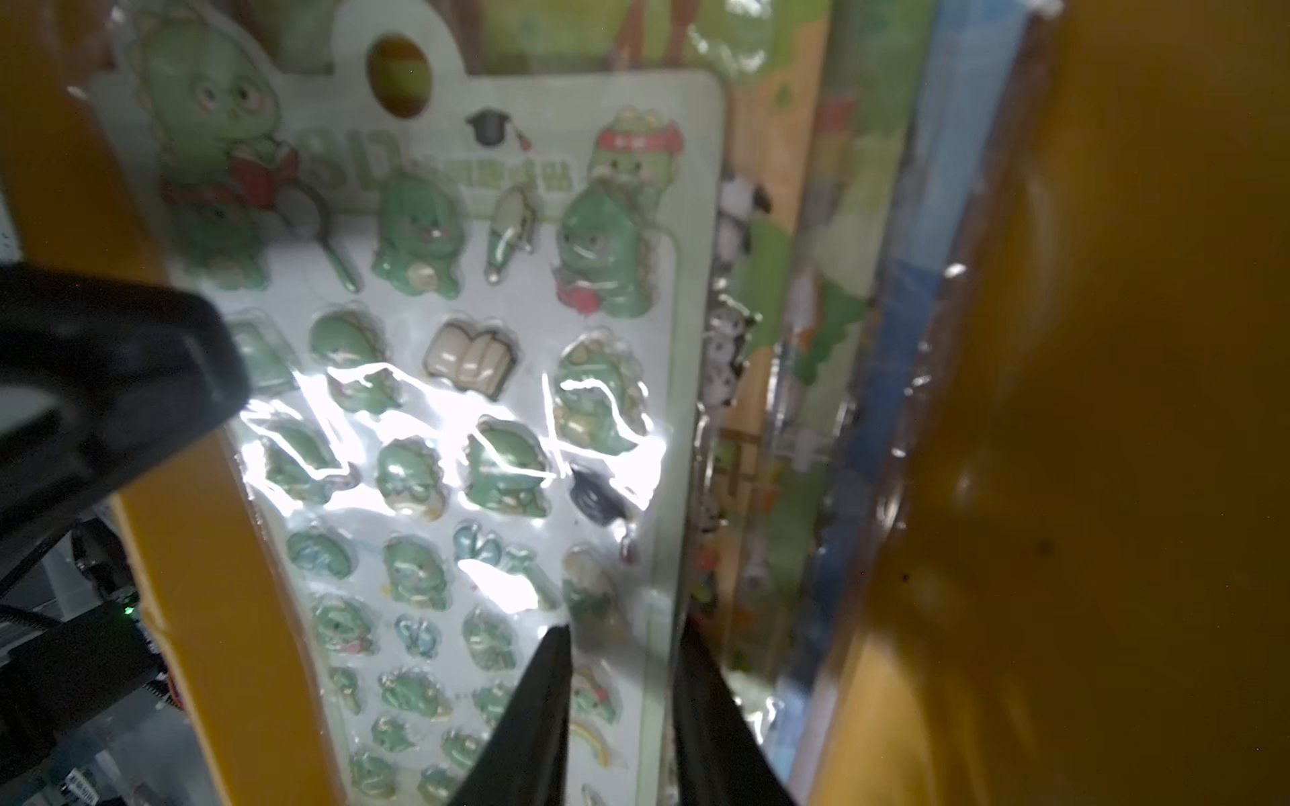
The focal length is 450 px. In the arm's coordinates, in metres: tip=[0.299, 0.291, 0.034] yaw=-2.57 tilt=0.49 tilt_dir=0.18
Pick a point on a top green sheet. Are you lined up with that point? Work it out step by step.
Top green sheet: pixel (488, 349)
Where the gripper would land: (627, 653)
Offset right in the image ≈ -0.020 m
Offset up in the image ≈ 0.061 m
Image right, in the arm's axes = (cos(yaw), sin(yaw)) = (cos(-2.57), sin(-2.57)) = (-0.841, -0.541)
Image up, in the arm's axes = (-sin(yaw), cos(yaw)) = (0.541, -0.841)
Move = offset right × image right + offset up × image up = -0.020 × (-0.841, -0.541) + 0.061 × (0.541, -0.841) = (0.050, -0.040) m
New position = tip + move = (0.299, 0.291) + (0.050, -0.040) = (0.349, 0.251) m
Length of the move = √(0.050² + (-0.040)²) = 0.064 m
Lined up (within 0.02 m)? 0.064 ≥ 0.02, so no
